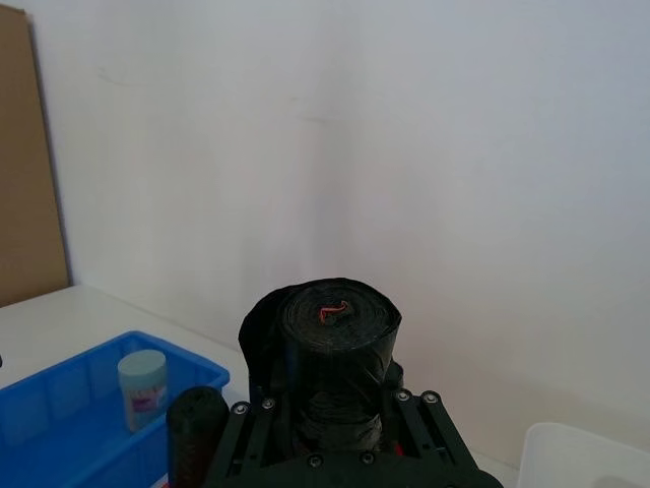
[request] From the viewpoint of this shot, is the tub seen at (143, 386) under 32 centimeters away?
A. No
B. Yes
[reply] A
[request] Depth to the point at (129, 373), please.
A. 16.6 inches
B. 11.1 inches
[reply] A
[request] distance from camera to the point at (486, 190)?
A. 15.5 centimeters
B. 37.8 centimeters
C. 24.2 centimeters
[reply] B
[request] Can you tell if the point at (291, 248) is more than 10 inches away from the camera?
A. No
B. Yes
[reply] B
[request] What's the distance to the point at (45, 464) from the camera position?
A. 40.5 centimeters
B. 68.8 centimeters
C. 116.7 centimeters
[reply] A
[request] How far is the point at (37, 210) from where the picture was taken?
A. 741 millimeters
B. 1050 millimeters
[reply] A
